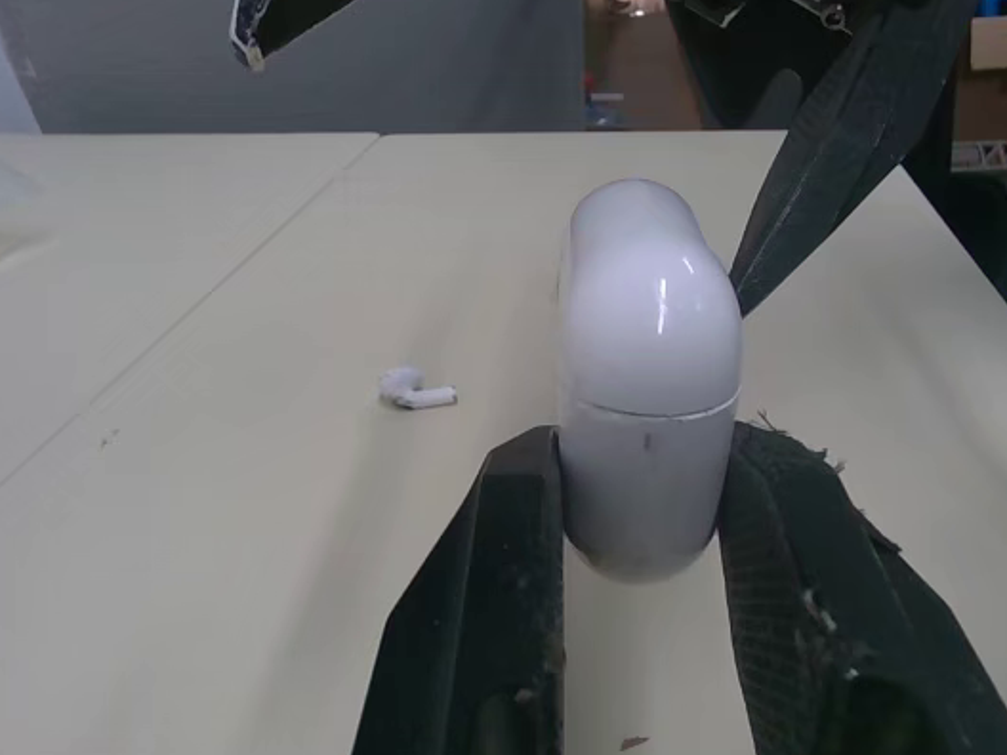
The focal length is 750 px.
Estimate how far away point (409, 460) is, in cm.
25.7
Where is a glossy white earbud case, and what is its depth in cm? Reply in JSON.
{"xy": [649, 384], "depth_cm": 7.5}
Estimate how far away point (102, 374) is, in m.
0.308
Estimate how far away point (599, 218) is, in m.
0.090
